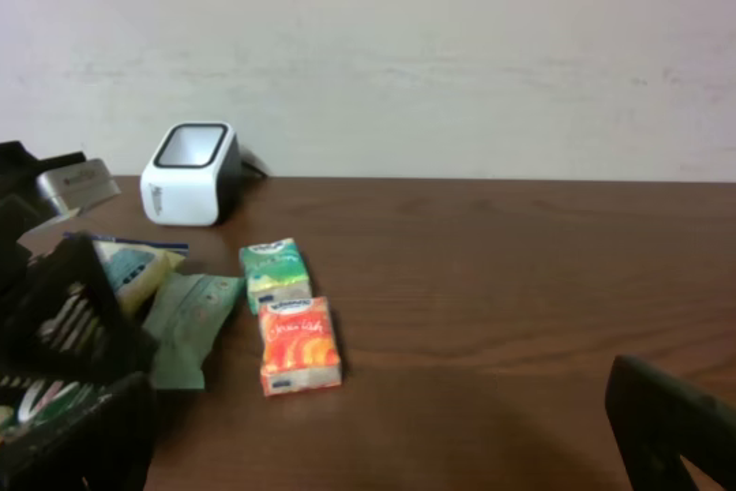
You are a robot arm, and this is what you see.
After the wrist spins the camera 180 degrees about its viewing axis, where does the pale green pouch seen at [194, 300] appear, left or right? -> right
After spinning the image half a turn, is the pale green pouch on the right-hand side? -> yes
